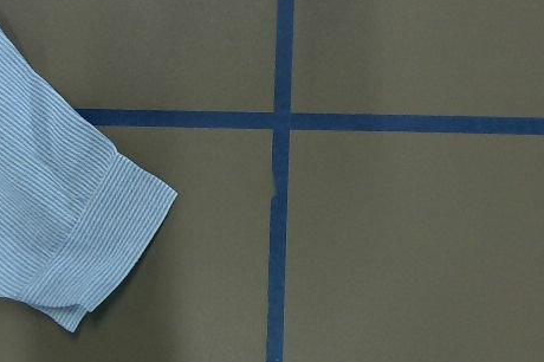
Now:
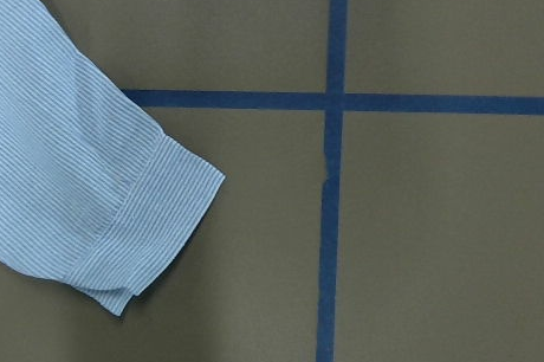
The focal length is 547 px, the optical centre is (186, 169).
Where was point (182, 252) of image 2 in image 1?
[136, 268]
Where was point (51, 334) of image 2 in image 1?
[7, 351]
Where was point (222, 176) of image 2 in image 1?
[175, 194]
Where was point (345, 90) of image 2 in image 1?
[292, 110]
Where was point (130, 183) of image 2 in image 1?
[85, 201]
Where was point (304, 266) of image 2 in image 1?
[254, 280]
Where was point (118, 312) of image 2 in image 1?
[73, 329]
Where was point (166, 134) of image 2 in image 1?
[119, 152]
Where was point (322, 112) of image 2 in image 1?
[270, 131]
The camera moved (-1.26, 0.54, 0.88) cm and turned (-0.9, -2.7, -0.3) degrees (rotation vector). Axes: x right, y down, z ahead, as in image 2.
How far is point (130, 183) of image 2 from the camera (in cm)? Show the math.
In image 1: (85, 201)
Lens distortion: small
Without the rotation = (85, 201) rotated by (0.9, 2.7, 0.3) degrees = (111, 192)
Shift in x = 111 − 130 = -19 px
Pixels from centre = 111 − 186 = -75 px
Depth = (focal length × move right − pixels from centre × move ahead) / shift = (547 × (-1.26) − (-75) × 0.88) / (-19) = (-689.22 − (-66)) / (-19) = -623.22 / (-19) = 32.8 cm
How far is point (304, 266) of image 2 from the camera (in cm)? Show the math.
In image 1: (254, 280)
Lens distortion: small
Without the rotation = (254, 280) rotated by (0.9, 2.7, 0.3) degrees = (280, 272)
Shift in x = 280 − 304 = -24 px
Pixels from centre = 280 − 186 = 94 px
Depth = (focal length × move right − pixels from centre × move ahead) / shift = (547 × (-1.26) − 94 × 0.88) / (-24) = (-689.22 − 82.72) / (-24) = -771.94 / (-24) = 32.2 cm
